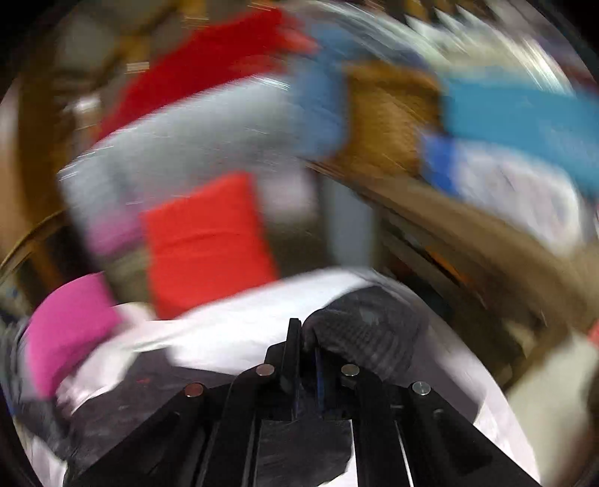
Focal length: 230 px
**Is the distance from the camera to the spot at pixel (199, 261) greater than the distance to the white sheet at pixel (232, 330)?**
Yes.

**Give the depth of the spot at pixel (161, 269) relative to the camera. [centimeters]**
Roughly 61 centimeters.

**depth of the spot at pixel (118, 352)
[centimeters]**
Roughly 39 centimeters.

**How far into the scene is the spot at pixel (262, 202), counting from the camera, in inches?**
Roughly 29 inches.

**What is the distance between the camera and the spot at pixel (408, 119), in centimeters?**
Roughly 30 centimeters.

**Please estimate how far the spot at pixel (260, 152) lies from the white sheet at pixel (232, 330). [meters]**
Roughly 0.52 meters.

